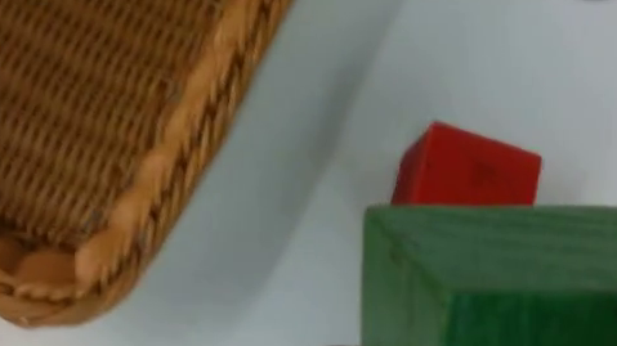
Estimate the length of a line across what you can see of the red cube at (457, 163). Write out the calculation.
Physical size: about 6.1 cm
Opposite edges: (401, 163), (540, 165)
Size in the image = sqrt((540 - 401)^2 + (165 - 163)^2) = 139 px
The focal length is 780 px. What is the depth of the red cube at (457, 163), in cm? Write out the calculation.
Distance = focal length * physical size / size in the image = 780 * 6.1 / 139 = 34.2 cm
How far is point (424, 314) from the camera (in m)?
0.084
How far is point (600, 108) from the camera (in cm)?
40.6
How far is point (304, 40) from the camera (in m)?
0.402
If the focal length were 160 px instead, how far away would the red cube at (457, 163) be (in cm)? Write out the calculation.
Distance = focal length * physical size / size in the image = 160 * 6.1 / 139 = 7.0 cm
